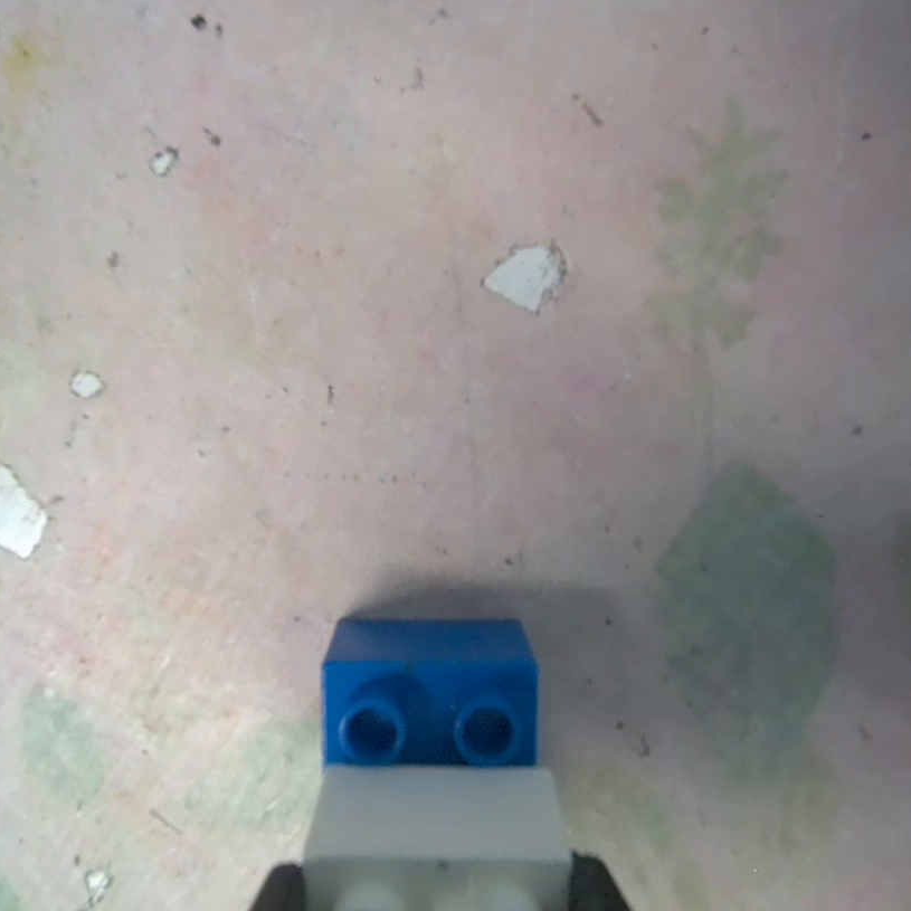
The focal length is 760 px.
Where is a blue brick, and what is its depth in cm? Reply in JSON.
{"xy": [434, 691], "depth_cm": 10.5}
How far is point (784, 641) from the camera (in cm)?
13.0
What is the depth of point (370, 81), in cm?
12.1
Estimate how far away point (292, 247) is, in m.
0.12
